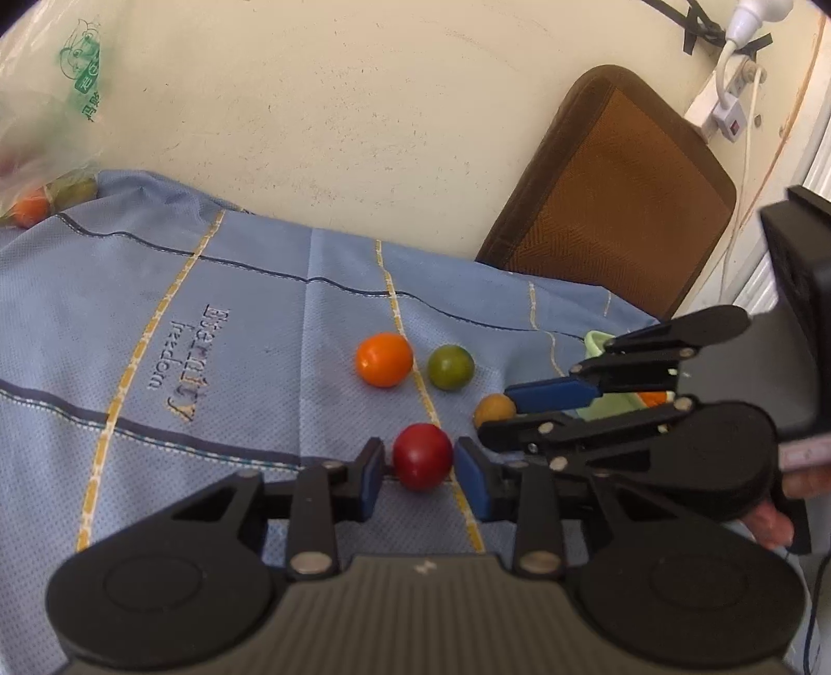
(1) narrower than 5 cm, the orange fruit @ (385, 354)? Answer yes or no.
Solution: Yes.
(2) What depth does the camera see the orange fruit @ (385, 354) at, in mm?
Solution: Somewhere near 200 mm.
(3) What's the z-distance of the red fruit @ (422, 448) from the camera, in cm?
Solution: 14.7 cm from the camera.
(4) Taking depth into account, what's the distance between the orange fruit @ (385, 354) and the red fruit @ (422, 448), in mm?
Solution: Straight line: 67 mm.
